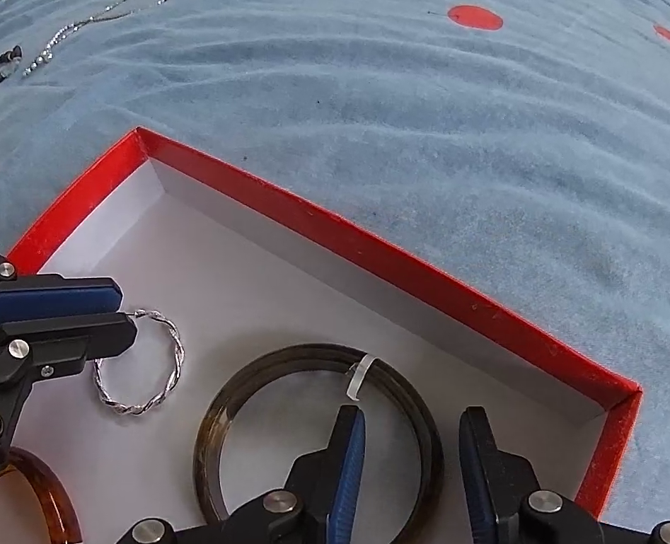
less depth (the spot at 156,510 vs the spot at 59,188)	the spot at 156,510
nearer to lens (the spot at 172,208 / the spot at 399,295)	the spot at 399,295
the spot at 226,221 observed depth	16.2cm
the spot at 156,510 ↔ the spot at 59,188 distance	15.7cm
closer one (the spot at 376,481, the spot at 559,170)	the spot at 376,481
